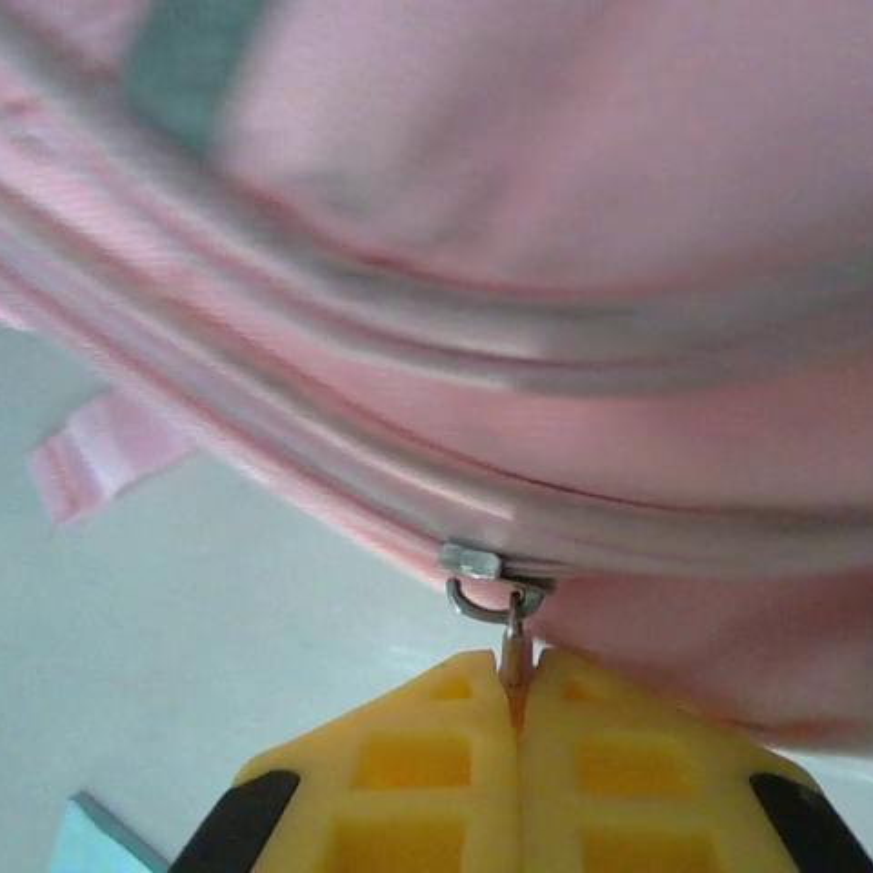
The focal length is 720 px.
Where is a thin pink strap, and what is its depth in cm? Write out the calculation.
Pixel: (113, 441)
Edges: (80, 410), (126, 486)
Span in the image = √((126 − 80)² + (486 − 410)²) = 89 px
Real span ≈ 2.7 cm
Distance from the camera = focal length × real span / span in the image = 720 × 2.7 / 89 = 21.8 cm
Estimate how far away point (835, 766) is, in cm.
14.0
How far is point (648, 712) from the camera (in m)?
0.075
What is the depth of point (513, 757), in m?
0.066
